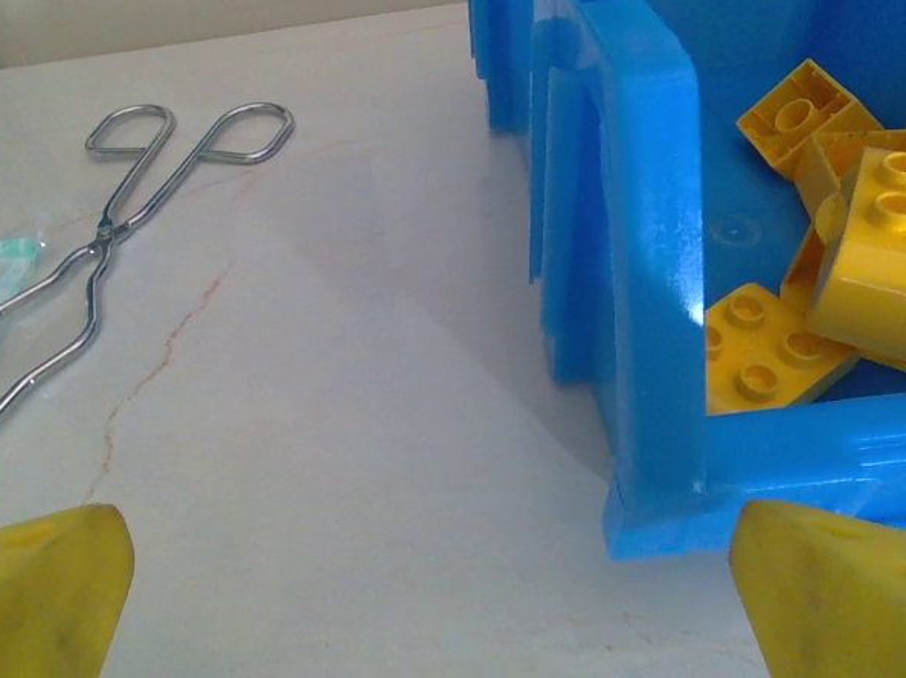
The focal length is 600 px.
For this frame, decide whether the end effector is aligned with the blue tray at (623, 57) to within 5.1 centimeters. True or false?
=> false
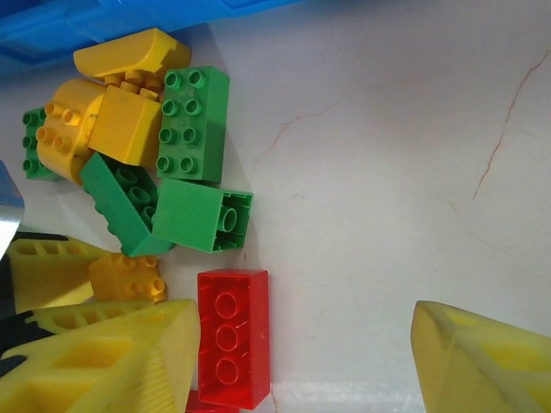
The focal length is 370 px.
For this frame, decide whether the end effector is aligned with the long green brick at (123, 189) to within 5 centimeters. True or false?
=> false
